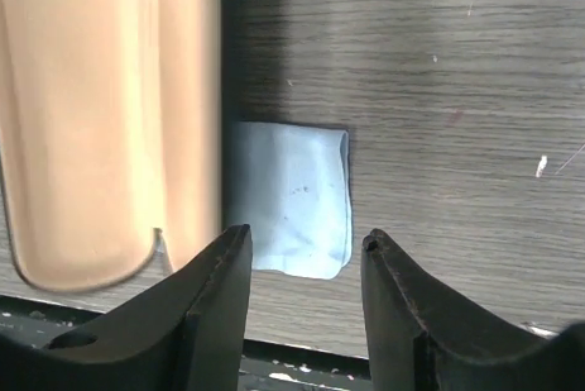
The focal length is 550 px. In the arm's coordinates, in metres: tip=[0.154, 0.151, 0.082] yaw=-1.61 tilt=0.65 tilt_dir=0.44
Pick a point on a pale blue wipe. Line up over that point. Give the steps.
Pale blue wipe: pixel (287, 181)
Going straight down, the gripper lands at: (367, 167)
Error right in the image ≈ -0.034 m
Error up in the image ≈ -0.009 m
Image right, in the arm's axes = (cos(yaw), sin(yaw)) = (cos(-1.61), sin(-1.61)) = (-0.039, -0.999)
Image up, in the arm's axes = (-sin(yaw), cos(yaw)) = (0.999, -0.039)
Move = error right · image right + error up · image up = -0.034 · (-0.039, -0.999) + (-0.009) · (0.999, -0.039) = (-0.008, 0.034) m
Target = tip + move = (0.154, 0.151) + (-0.008, 0.034) = (0.146, 0.185) m
Length of the move = √((-0.008)² + 0.034²) = 0.035 m
Already lined up (within 0.02 m)? 0.035 ≥ 0.02, so no
